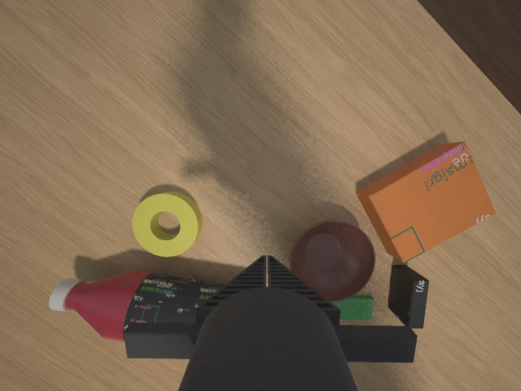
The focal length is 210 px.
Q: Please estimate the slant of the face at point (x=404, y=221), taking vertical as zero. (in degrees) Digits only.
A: 90
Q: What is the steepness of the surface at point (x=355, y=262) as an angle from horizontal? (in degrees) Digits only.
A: 46
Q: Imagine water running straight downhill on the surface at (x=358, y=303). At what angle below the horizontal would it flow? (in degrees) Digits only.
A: 1
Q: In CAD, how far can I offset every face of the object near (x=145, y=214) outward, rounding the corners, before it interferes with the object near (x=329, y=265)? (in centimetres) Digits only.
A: 10.1
